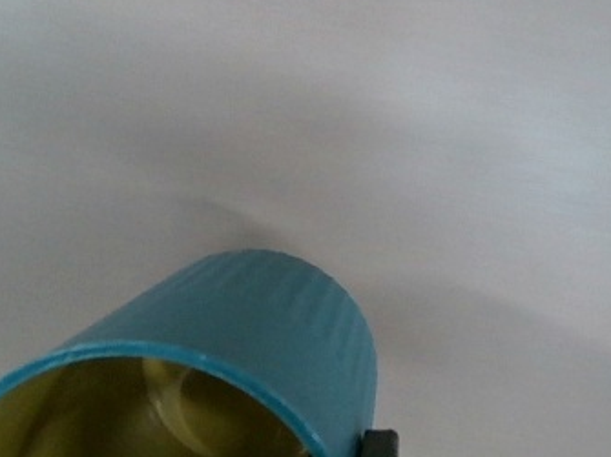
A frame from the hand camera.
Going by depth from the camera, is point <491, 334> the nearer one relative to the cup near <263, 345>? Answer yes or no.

No.

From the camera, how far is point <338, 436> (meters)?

0.140 meters.

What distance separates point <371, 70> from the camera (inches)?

11.1 inches.

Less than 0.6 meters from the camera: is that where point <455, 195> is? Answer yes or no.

Yes.

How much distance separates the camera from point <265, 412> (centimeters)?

23.1 centimeters.

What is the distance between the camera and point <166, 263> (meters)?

0.307 meters.

